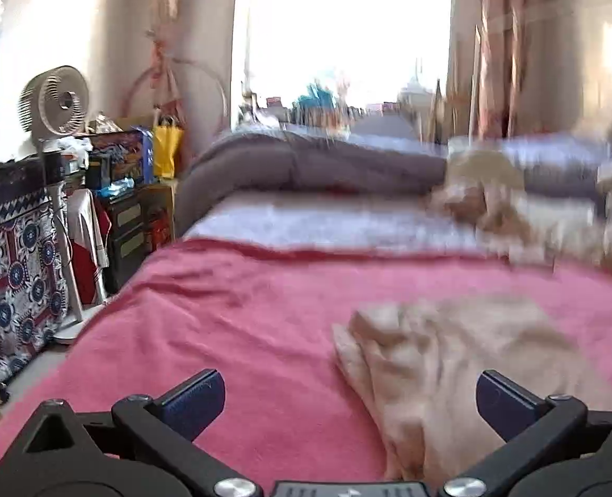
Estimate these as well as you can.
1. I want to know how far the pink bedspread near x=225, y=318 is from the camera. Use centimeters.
about 35.3 cm
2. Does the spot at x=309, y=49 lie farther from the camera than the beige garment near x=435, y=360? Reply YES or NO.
YES
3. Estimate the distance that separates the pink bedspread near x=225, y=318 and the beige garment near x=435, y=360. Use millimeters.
about 191 mm
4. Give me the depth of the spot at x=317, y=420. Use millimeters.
about 229 mm
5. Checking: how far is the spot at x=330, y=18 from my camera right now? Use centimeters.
about 279.7 cm
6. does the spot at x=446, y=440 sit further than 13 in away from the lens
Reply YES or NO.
NO
